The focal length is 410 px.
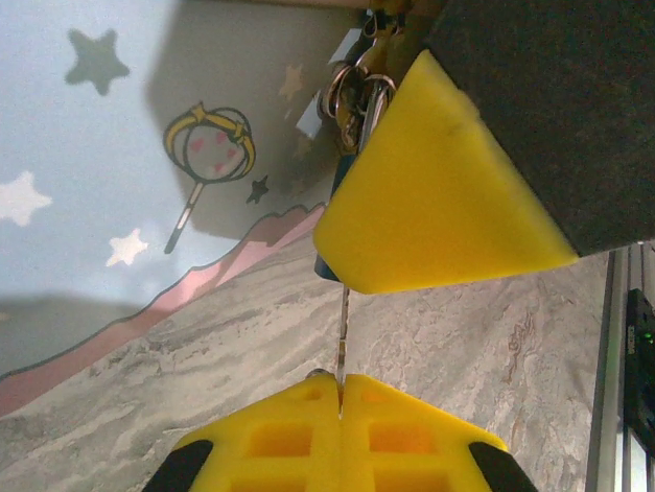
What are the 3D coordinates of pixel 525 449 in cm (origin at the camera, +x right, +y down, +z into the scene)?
(11.0, 11.3, 22.4)

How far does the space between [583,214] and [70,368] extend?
0.13m

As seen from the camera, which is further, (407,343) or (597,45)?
(407,343)

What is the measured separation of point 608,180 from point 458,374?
18.7 cm

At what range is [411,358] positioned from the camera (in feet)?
0.66

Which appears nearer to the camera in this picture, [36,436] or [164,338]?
[36,436]

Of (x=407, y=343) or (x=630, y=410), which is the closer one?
(x=407, y=343)

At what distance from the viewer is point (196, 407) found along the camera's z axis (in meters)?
0.13

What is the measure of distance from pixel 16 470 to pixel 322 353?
4.03 inches

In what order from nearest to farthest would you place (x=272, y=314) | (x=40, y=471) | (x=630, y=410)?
(x=40, y=471)
(x=272, y=314)
(x=630, y=410)

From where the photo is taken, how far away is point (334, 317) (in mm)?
183

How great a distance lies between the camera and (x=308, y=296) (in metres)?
0.18

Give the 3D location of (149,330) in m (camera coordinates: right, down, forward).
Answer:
(-0.058, 0.028, 0.134)

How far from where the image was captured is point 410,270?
72mm

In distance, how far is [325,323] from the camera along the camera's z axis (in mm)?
178

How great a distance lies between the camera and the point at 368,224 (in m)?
0.07

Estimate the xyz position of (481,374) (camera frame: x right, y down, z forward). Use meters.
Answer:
(0.086, 0.072, 0.228)

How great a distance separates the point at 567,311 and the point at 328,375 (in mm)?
316

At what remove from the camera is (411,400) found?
7.7cm

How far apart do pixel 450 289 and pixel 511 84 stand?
0.680ft

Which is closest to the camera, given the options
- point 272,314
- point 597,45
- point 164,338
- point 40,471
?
point 597,45

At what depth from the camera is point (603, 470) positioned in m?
0.27

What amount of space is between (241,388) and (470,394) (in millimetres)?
131
